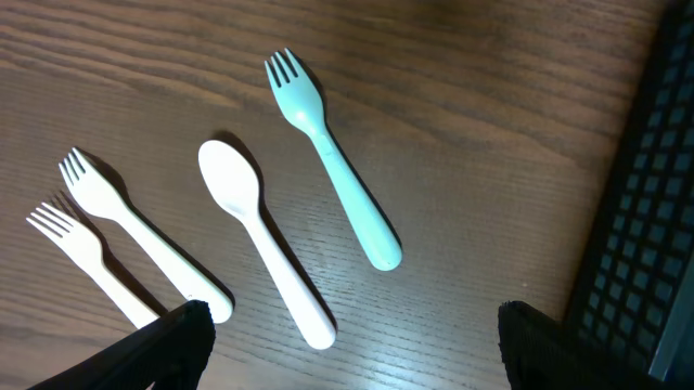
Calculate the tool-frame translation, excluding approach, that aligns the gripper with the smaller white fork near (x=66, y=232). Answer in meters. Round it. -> 0.20 to the left and 0.06 down
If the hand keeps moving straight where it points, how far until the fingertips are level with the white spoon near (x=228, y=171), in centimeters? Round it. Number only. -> 14
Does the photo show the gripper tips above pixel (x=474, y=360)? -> yes
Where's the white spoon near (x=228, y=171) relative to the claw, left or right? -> left
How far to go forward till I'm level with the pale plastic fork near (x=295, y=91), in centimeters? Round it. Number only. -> 16
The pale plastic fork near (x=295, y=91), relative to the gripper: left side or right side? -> left
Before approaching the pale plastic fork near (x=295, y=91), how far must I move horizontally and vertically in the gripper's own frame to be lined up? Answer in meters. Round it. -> 0.03 to the left and 0.03 up
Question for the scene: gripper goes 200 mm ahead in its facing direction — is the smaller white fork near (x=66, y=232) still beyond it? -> no
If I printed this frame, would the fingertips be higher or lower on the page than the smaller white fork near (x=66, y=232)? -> lower
